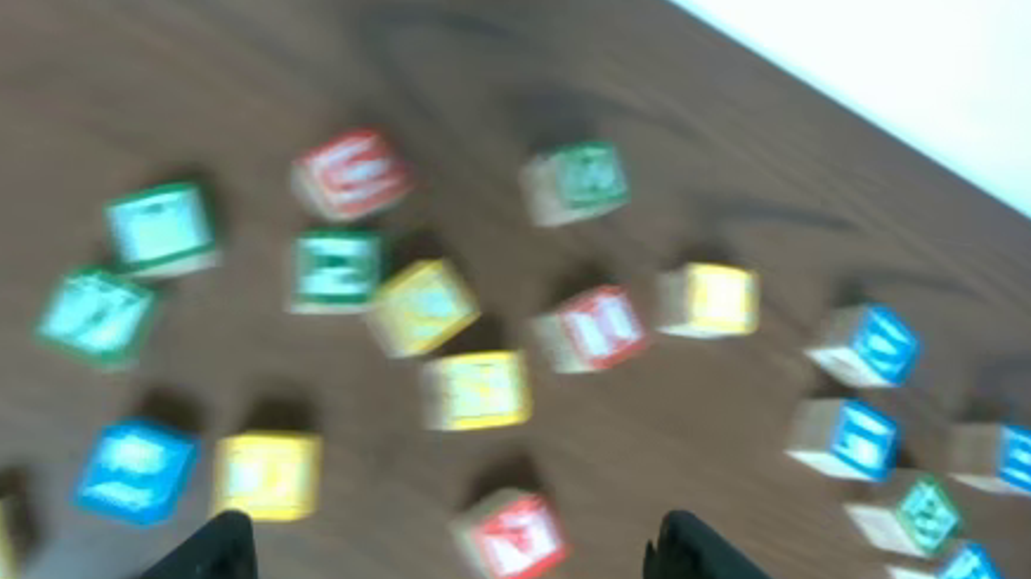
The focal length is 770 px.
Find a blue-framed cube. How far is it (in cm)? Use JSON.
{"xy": [135, 476], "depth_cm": 27.5}
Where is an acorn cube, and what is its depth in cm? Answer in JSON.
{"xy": [864, 353], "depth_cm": 37.4}
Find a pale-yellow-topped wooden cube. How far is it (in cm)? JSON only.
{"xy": [476, 381], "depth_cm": 31.7}
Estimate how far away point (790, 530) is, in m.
0.382
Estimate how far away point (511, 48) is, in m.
0.381
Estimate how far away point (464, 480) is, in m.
0.340
